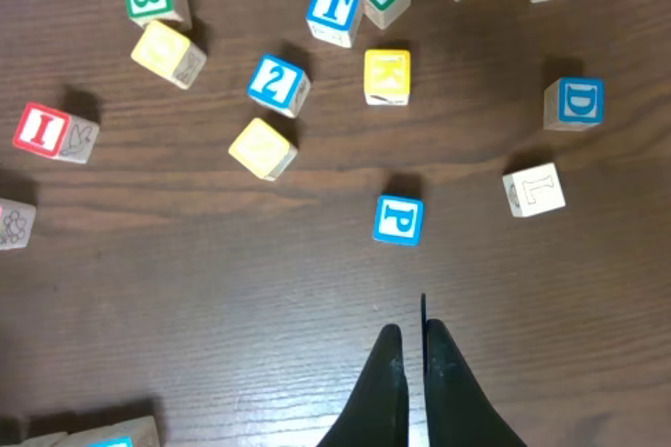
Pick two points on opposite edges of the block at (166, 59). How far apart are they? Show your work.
True span ~ 3.1 cm
Edge pixels: (158, 75), (181, 34)
Apparent span = sqrt((181 - 158)**2 + (75 - 34)**2) = 47 px
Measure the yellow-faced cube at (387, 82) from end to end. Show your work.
True span ~ 3.6 cm
Edge pixels: (387, 50), (387, 104)
Apparent span = 104 - 50 = 54 px
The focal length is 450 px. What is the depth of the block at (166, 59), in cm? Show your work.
Distance = focal length * true span / apparent span = 450 * 3.1 / 47 = 29.7 cm
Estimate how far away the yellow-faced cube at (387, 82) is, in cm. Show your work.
Distance = focal length * true span / apparent span = 450 * 3.6 / 54 = 30.0 cm
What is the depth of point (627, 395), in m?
0.327
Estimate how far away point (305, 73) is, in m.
0.302
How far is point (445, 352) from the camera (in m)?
0.078
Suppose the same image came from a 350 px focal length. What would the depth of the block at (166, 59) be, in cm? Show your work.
Distance = focal length * true span / apparent span = 350 * 3.1 / 47 = 23.1 cm
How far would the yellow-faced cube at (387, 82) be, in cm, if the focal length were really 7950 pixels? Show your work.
Distance = focal length * true span / apparent span = 7950 * 3.6 / 54 = 530.0 cm
